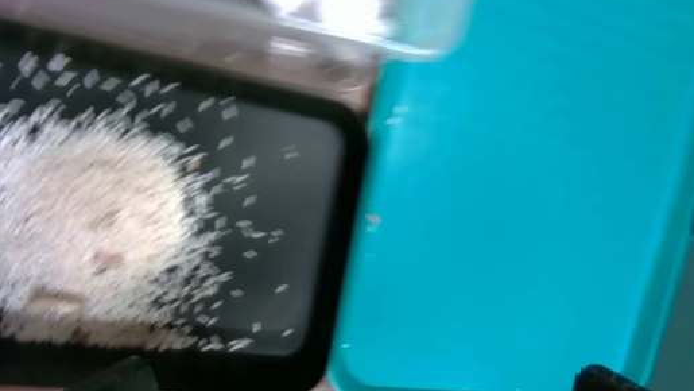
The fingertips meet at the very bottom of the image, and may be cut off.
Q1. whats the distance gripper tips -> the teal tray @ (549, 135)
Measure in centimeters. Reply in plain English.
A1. Measured at the fingertips, my distance to the teal tray @ (549, 135) is 30.3 cm.

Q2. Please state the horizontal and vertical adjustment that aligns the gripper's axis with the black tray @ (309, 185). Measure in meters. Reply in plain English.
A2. To center the black tray @ (309, 185) on the tool axis, the gripper moves 0.039 m to the left and 0.034 m down.

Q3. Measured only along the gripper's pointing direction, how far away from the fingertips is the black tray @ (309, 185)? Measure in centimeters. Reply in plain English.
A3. Only counting the approach direction, the black tray @ (309, 185) is forward of the fingertip plane by 20.7 cm.

